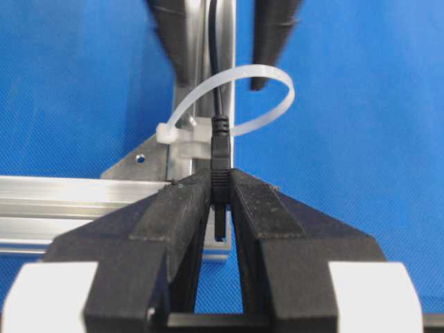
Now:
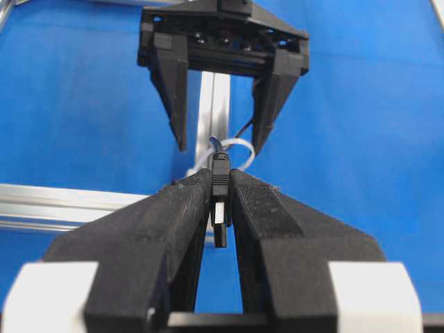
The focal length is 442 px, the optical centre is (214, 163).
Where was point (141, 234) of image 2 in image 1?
on the gripper
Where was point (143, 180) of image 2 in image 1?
[85, 138]
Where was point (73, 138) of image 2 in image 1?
out of view
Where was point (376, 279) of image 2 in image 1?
on the gripper
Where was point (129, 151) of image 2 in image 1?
[61, 84]
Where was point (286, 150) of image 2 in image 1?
[342, 67]
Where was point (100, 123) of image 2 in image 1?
[11, 34]
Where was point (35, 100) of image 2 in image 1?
out of view
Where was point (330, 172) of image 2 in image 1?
[420, 105]
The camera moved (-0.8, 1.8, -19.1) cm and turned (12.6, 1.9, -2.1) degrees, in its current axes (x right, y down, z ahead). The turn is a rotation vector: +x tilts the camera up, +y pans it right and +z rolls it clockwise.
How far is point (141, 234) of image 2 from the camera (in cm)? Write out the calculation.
Same point in image 1: it moves with the camera, so can't triangulate
Depth by eye ≈ 8.1 cm
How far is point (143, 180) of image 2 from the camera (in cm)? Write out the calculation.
Same point in image 1: (85, 138)
Lens distortion: small
Corrected for the turn = (85, 138) rotated by (-12.6, -1.9, 2.1) degrees = (67, 231)
Parallax in x = 67 - 143 = -76 px
Pixels from centre = 67 - 214 = -147 px
Depth = (focal length · move right - pixels from centre · move ahead) / parallax = (442 · (-0.8) - (-147) · (-19.1)) / (-76) = (-353.6 - 2807.7) / (-76) = -3161.3 / (-76) = 41.6 cm
